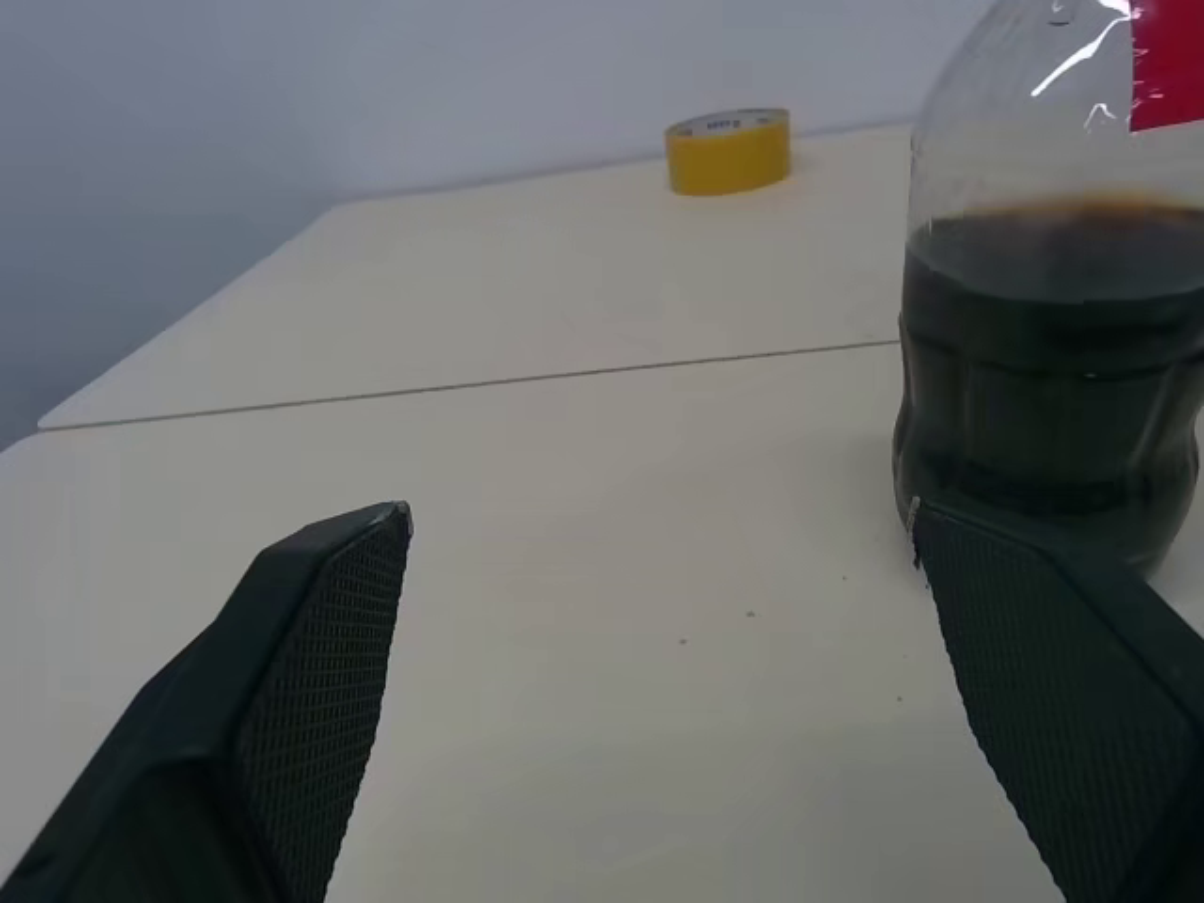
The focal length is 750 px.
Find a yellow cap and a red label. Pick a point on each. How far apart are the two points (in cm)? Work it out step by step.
Yellow cap: at (734, 151), depth ≈ 48.4 cm
Red label: at (1163, 29), depth ≈ 11.6 cm
Gap in the image plane ≈ 13.3 cm
Depth gap = 48.4 − 11.6 = 36.8 cm
Total distance = √(gap in the image plane² + depth gap²) = √(13.3² + 36.8²) = 39.1 cm
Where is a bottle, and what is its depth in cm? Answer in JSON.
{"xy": [1050, 324], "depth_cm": 13.8}
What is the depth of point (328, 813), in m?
0.072
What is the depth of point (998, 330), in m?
0.145
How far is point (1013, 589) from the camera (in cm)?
7.9
